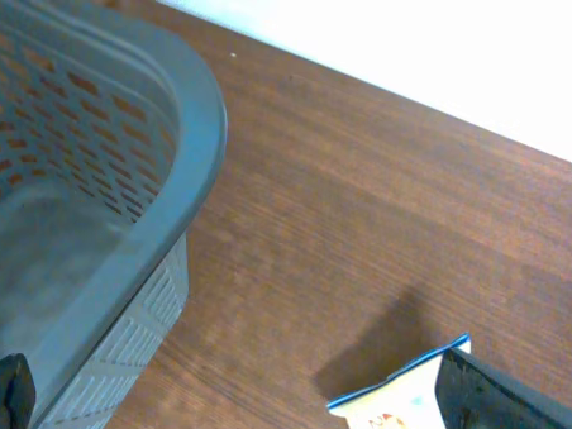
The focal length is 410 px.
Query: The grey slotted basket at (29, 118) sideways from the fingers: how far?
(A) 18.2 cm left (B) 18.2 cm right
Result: (A)
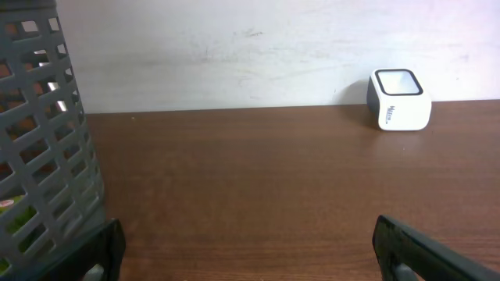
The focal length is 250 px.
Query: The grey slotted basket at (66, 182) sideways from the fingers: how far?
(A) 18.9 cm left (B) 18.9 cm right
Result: (A)
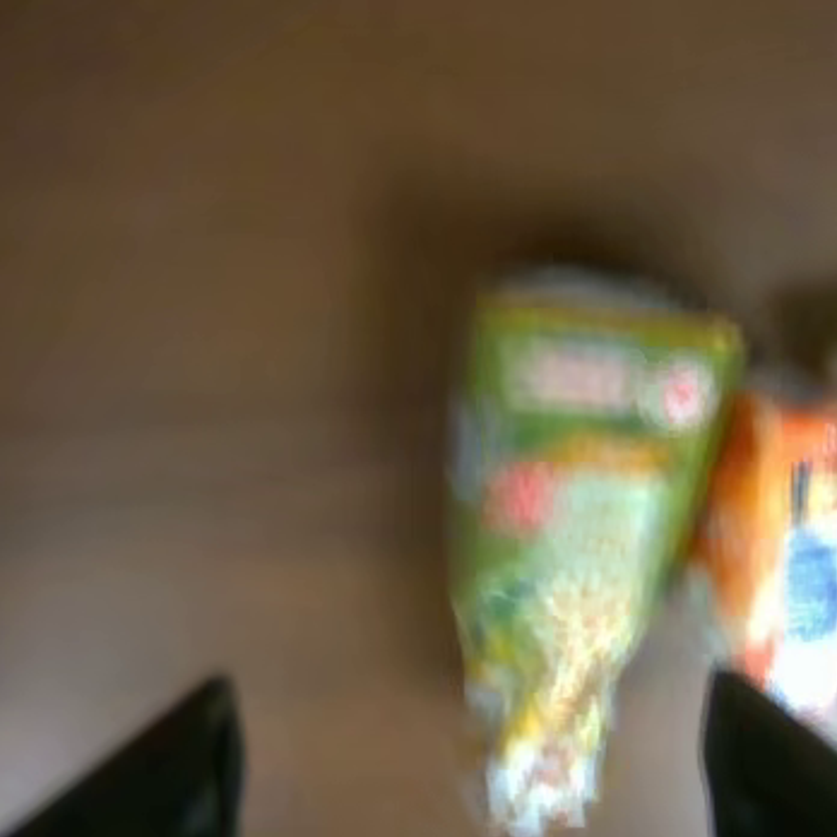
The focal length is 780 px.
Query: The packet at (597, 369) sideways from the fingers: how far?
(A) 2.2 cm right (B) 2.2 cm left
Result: (A)
